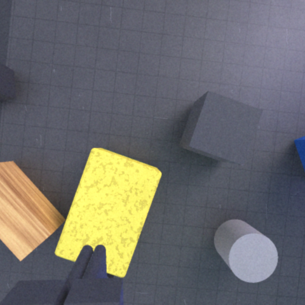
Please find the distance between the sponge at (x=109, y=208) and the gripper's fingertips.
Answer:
0.079 meters
